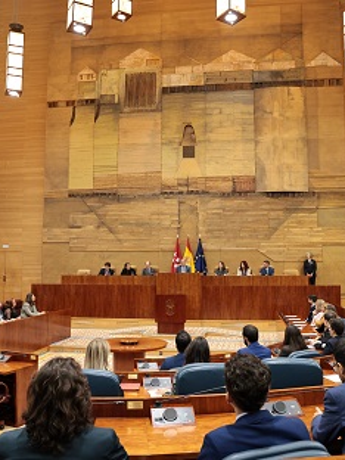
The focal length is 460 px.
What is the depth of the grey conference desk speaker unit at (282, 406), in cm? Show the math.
Endpoints: (263, 407), (301, 408)
Real size: about 20.6 cm
Apparent size = sqrt((301 - 263)^2 + (408 - 407)^2) = 38 px
Distance from the camera = focal length * real size / apparent size = 460 * 20.6 / 38 = 249.4 cm
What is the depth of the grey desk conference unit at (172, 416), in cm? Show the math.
Endpoints: (150, 418), (194, 415)
Real size: about 23.4 cm
Apparent size = sqrt((194 - 150)^2 + (418 - 415)^2) = 44 px
Distance from the camera = focal length * real size / apparent size = 460 * 23.4 / 44 = 244.6 cm
